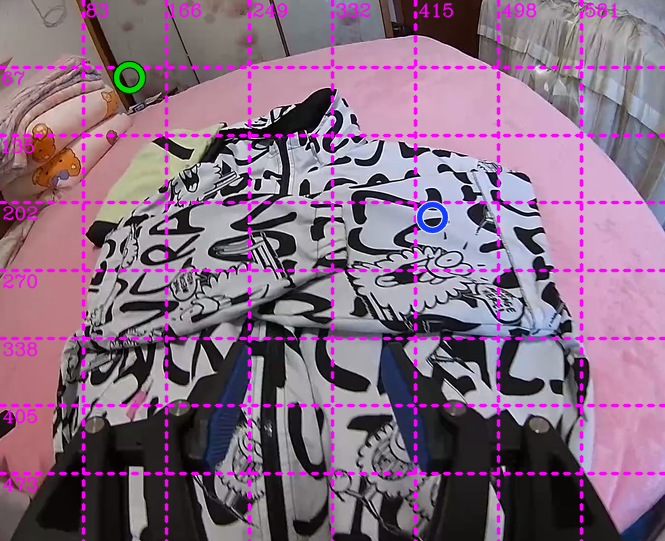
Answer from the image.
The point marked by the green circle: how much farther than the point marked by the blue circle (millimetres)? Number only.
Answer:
1328
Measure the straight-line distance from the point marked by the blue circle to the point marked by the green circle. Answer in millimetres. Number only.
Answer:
2640
